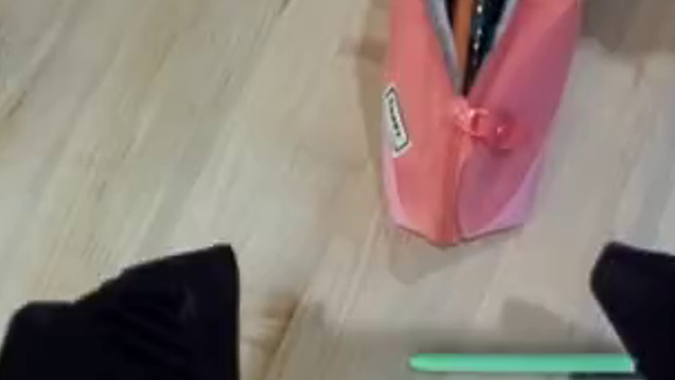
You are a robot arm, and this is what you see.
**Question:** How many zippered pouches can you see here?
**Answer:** Just one

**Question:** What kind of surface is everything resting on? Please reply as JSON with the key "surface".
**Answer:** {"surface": "light wood-grain surface"}

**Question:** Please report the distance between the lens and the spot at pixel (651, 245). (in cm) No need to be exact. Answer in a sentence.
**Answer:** In this image, the depth of the spot at pixel (651, 245) is roughly 46 cm.

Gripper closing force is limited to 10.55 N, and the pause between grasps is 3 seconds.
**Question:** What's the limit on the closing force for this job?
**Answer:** The closing force is limited to 10.55 N.

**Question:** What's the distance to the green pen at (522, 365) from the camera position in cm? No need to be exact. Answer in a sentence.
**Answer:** The image puts the green pen at (522, 365) at a depth of 45 cm.

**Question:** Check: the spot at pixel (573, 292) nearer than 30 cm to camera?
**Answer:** no

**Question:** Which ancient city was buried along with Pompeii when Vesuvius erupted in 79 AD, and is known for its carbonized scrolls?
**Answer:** Herculaneum

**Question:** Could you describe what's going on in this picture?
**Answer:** A pinkish-red zippered pouch sits partly open on a pale wood-grain surface, with some slim items showing inside. A slender green stick-like item lies in front of it, and the dark tips of a gripper reach in from the lower corners.

